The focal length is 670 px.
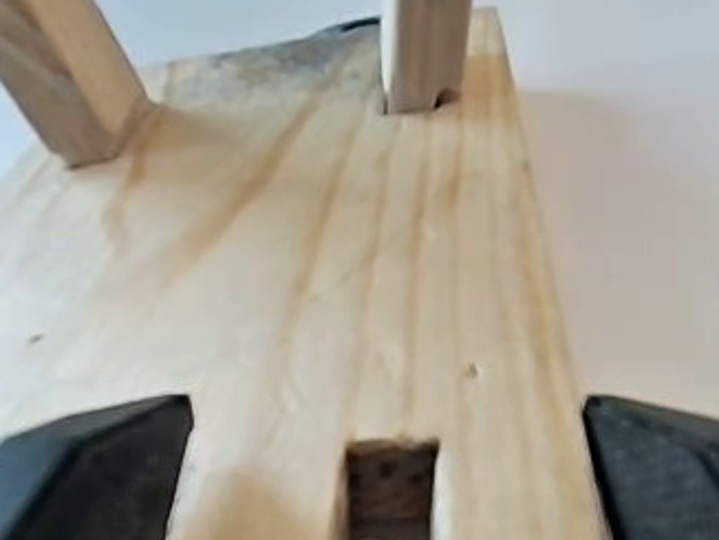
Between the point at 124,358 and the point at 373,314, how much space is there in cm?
4.9

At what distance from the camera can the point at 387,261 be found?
0.452 feet

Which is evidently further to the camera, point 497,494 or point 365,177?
point 365,177

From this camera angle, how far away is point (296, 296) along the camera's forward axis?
134mm

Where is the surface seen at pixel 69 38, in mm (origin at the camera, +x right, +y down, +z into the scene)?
(-78, -60, 195)

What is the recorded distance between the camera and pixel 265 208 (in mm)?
164

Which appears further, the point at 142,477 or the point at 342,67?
the point at 342,67

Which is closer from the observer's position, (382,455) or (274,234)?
(382,455)

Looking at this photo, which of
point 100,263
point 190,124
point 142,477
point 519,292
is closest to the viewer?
point 142,477

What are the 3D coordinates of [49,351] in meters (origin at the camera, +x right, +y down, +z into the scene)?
(-0.062, 0.016, 0.134)

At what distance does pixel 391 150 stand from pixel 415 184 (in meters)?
0.02

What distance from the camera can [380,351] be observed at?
116 mm

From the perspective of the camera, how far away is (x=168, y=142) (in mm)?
203

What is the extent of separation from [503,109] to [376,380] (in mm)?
102

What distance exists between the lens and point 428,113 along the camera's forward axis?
18.8 cm

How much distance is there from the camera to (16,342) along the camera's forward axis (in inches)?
5.45

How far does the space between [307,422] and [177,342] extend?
3.7 cm

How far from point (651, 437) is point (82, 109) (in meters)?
0.17

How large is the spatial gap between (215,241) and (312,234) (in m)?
0.02

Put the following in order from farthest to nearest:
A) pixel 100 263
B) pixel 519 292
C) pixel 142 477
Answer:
pixel 100 263 > pixel 519 292 > pixel 142 477

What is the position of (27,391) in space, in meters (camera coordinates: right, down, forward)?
(-0.062, 0.023, 0.124)

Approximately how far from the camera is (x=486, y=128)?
0.18m

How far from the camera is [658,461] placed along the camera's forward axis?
7.3 centimetres
